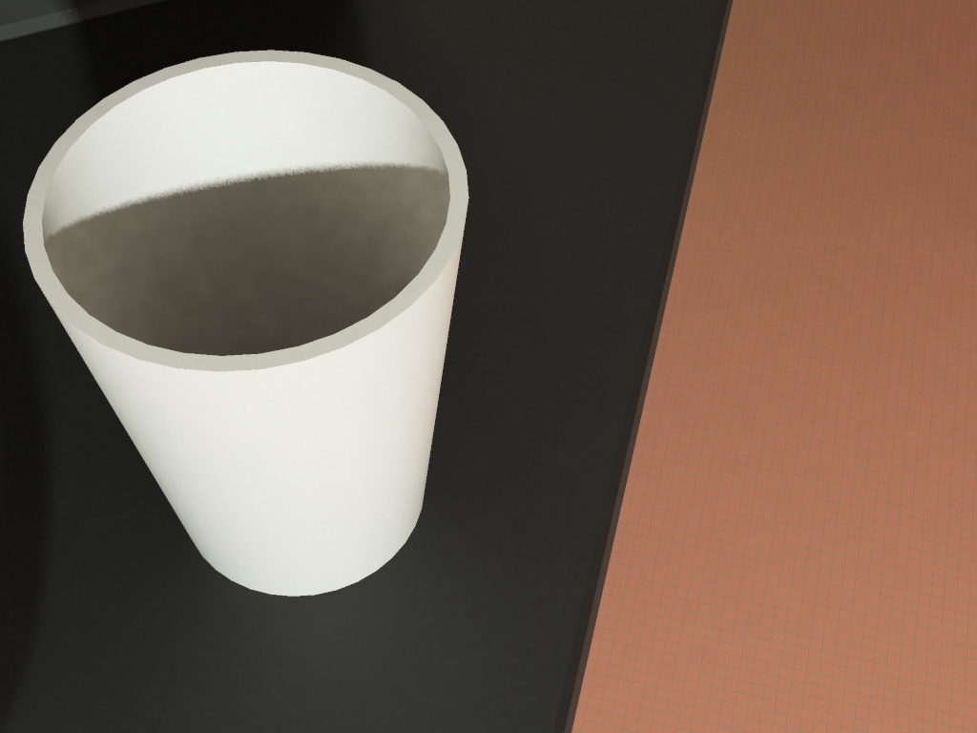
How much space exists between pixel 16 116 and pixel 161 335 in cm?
12.5

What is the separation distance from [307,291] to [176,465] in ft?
0.194

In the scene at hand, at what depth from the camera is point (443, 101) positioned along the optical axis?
38.3 centimetres

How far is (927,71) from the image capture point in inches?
54.25

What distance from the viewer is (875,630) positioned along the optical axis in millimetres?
1025

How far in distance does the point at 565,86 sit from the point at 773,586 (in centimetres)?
72.2

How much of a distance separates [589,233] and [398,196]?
0.094 meters

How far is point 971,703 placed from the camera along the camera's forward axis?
0.991 meters

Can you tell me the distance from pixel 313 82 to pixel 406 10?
0.494 ft

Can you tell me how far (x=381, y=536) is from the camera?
11.29 inches

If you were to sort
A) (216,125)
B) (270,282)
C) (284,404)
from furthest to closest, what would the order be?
1. (270,282)
2. (216,125)
3. (284,404)

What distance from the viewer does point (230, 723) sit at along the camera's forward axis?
0.278 m

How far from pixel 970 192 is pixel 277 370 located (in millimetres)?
1163

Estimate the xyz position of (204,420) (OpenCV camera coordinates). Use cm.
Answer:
(-4.5, 0.9, 23.3)

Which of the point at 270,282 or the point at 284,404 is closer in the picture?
the point at 284,404

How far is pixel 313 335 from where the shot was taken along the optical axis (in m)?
0.308

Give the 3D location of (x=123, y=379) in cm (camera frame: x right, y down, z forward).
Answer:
(-5.7, 0.2, 23.0)

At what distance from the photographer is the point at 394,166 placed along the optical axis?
0.266 metres

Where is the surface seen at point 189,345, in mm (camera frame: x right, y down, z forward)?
(-60, -4, 295)

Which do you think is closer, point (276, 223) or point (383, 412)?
point (383, 412)

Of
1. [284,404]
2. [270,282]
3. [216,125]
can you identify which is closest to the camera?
[284,404]

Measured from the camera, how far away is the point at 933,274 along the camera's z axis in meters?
1.225
